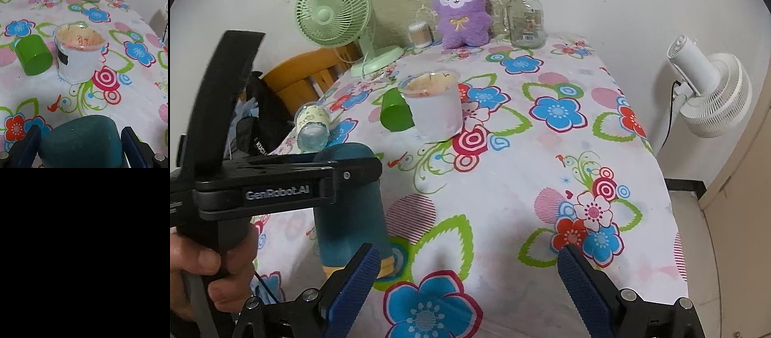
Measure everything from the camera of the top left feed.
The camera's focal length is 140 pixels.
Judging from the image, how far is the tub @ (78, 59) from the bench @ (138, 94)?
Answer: 5 inches
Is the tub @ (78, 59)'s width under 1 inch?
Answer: No
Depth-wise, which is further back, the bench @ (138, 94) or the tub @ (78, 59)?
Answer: The bench
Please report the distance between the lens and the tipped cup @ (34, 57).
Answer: 8 inches
